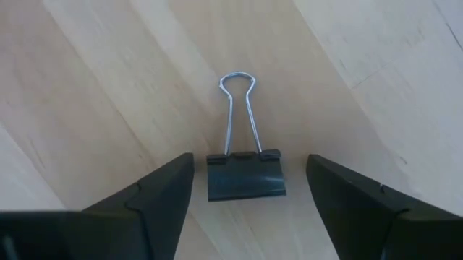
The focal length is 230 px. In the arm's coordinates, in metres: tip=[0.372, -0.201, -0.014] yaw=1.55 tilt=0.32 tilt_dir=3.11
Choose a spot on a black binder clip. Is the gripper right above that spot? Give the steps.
Black binder clip: pixel (244, 173)
Where the gripper would land: (253, 168)
Error right in the picture ≈ -0.005 m
Error up in the picture ≈ -0.001 m
Picture right, in the arm's axes = (cos(yaw), sin(yaw)) = (cos(1.55), sin(1.55)) = (0.021, 1.000)
Picture up, in the arm's axes = (-sin(yaw), cos(yaw)) = (-1.000, 0.021)
Move = error right * picture right + error up * picture up = -0.005 * (0.021, 1.000) + (-0.001) * (-1.000, 0.021) = (0.001, -0.005) m
New position = tip + move = (0.372, -0.201) + (0.001, -0.005) = (0.373, -0.206) m
Length of the move = sqrt(0.001^2 + (-0.005)^2) = 0.005 m
Lined up (within 0.02 m)? 0.005 < 0.02, so yes
